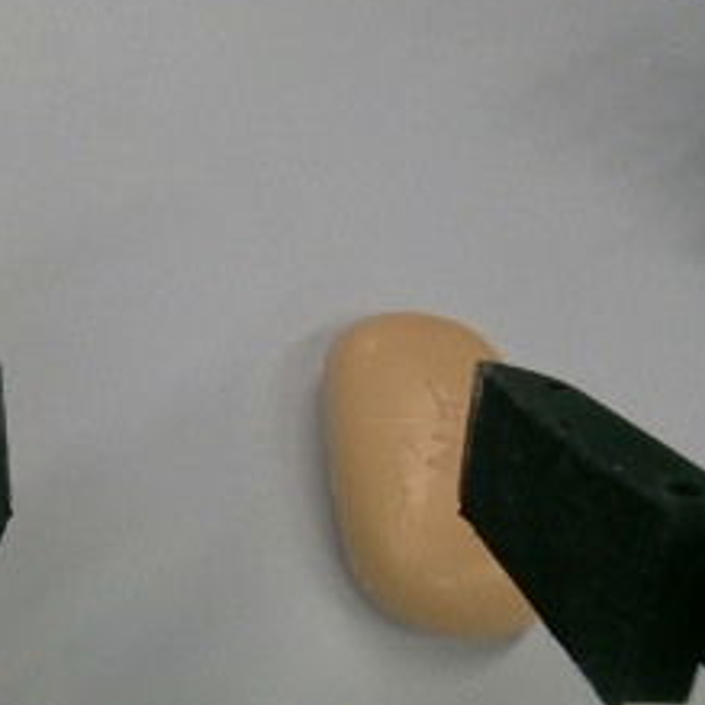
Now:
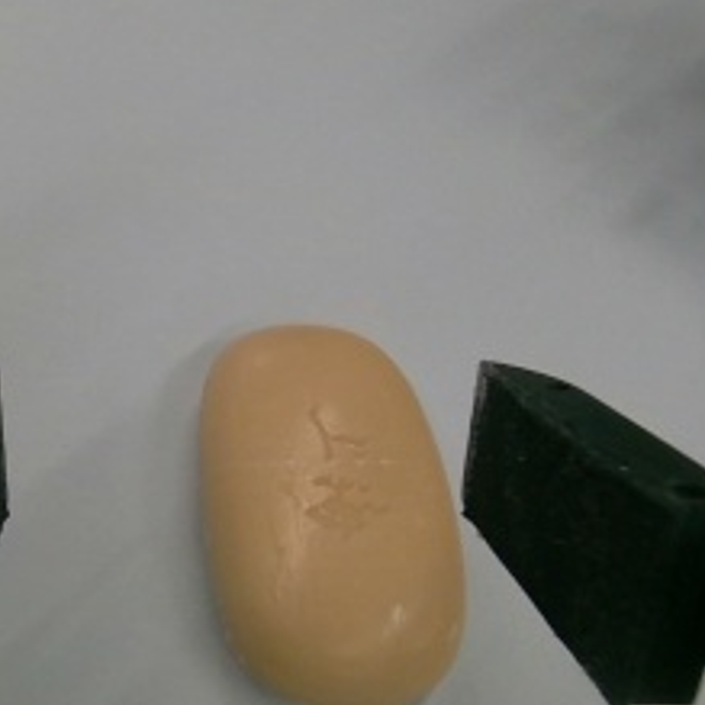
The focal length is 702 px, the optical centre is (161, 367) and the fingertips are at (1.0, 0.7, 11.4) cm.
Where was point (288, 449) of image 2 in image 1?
[407, 409]
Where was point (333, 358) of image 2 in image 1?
[441, 339]
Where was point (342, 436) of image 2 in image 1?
[454, 401]
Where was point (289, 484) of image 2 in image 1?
[410, 438]
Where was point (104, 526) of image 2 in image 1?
[237, 473]
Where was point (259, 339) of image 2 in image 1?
[370, 324]
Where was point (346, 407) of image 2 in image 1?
[454, 378]
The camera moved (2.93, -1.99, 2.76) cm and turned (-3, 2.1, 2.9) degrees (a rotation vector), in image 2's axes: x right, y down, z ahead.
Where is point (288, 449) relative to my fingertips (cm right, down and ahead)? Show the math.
Match in image 1: (407, 409)
Lens distortion: small
Without the rotation = (407, 409) rotated by (3, -2.1, -2.9) degrees = (379, 360)
Disparity in x = 379 - 288 = 91 px
Pixels from centre = 379 - 161 = 218 px
Depth = (focal length * move right - pixels from centre * move ahead) / disparity = (702 * 2.93 - 218 * 2.76) / 91 = (2056.86 - 601.68) / 91 = 1455.18 / 91 = 16.0 cm
Right of the camera = (x - centre x) * depth / focal length = (288 - 161) * 16.0 / 702 = 2.9 cm
Down from the camera = (y - centre y) * depth / focal length = (449 - 367) * 16.0 / 702 = 1.9 cm
From the fingertips = (right, down, depth) - fingertips = (2.9, 1.9, 16.0) - (1.0, 0.7, 11.4) = (1.9, 1.2, 4.6) cm
Between the fingers? no
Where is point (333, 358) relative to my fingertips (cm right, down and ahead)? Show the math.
Match in image 1: (441, 339)
Lens distortion: small
Without the rotation = (441, 339) rotated by (3, -2.1, -2.9) degrees = (410, 289)
Disparity in x = 410 - 333 = 77 px
Pixels from centre = 410 - 161 = 249 px
Depth = (focal length * move right - pixels from centre * move ahead) / disparity = (702 * 2.93 - 249 * 2.76) / 77 = (2056.86 - 687.24) / 77 = 1369.62 / 77 = 17.8 cm
Right of the camera = (x - centre x) * depth / focal length = (333 - 161) * 17.8 / 702 = 4.4 cm
Down from the camera = (y - centre y) * depth / focal length = (358 - 367) * 17.8 / 702 = -0.2 cm
From the fingertips = (right, down, depth) - fingertips = (4.4, -0.2, 17.8) - (1.0, 0.7, 11.4) = (3.4, -0.9, 6.4) cm
Between the fingers? no
